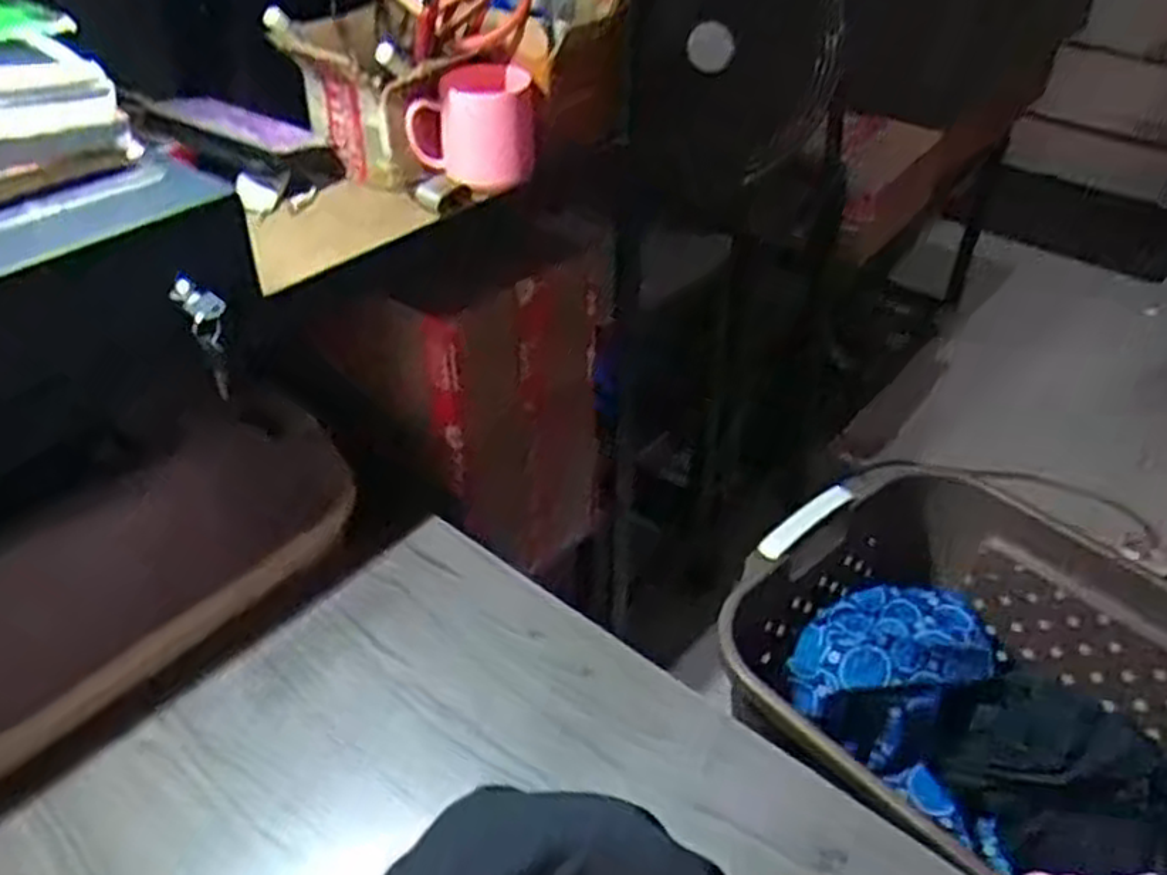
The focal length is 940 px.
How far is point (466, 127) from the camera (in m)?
0.81
